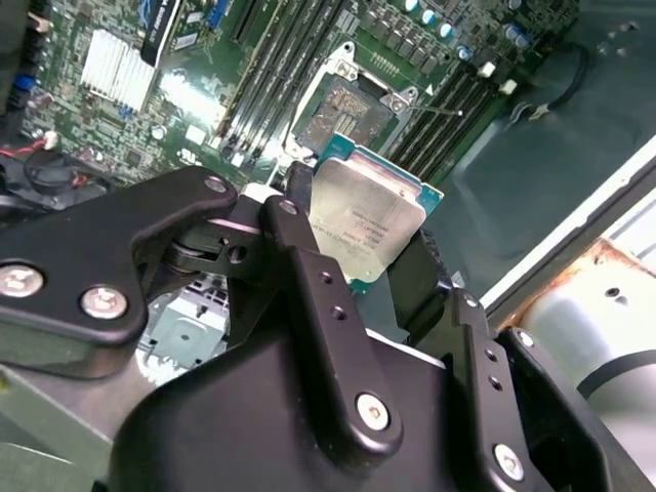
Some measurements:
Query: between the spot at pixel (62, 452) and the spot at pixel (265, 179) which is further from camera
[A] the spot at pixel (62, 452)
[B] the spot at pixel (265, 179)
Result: B
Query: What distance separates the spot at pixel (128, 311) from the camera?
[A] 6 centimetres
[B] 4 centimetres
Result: A
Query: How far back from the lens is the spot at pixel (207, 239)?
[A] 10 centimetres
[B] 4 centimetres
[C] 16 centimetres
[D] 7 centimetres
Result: A
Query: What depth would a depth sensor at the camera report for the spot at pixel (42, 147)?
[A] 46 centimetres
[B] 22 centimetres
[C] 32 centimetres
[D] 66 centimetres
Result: C
